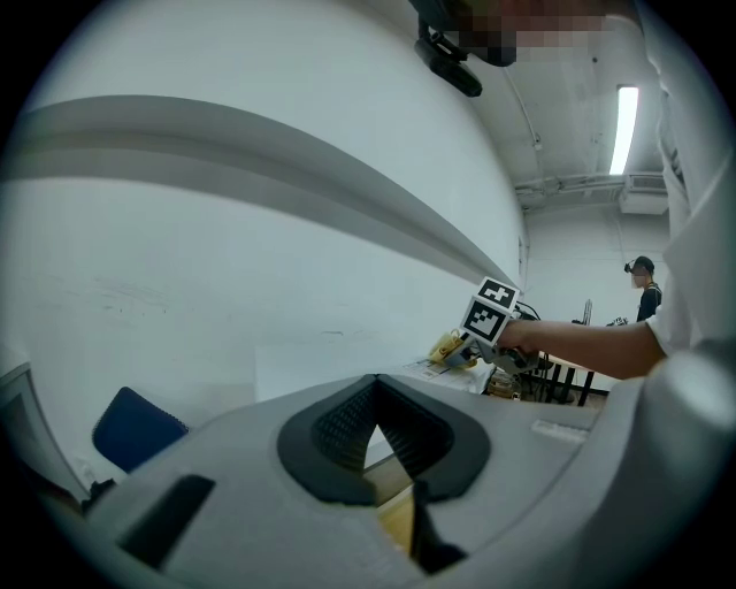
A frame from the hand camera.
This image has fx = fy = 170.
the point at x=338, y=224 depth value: 563 millimetres.
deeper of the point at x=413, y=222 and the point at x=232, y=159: The point at x=413, y=222.
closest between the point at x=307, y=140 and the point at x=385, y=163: The point at x=307, y=140.
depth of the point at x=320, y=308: 542 millimetres.
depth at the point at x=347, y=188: 564 millimetres.
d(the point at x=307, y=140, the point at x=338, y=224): 274 millimetres.
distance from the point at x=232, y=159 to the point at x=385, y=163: 459 millimetres.
